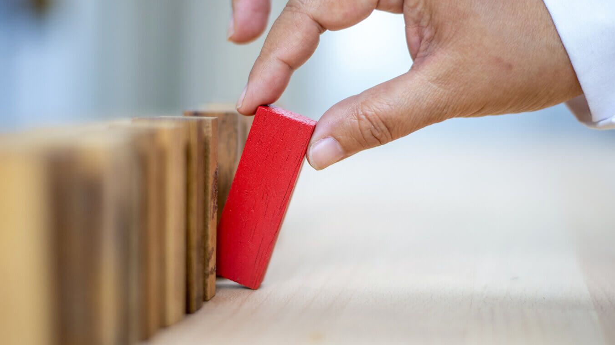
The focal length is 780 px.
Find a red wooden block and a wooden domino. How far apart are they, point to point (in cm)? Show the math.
Red wooden block: at (260, 194), depth ≈ 32.3 cm
Wooden domino: at (161, 221), depth ≈ 27.2 cm
Difference in the image plane ≈ 3.3 cm
Depth difference = 32.3 − 27.2 = 5.1 cm
Total distance = √(difference in the image plane² + depth difference²) = √(3.3² + 5.1²) = 6.1 cm
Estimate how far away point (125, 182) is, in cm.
24.8
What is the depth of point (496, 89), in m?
0.338
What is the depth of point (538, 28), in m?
0.338
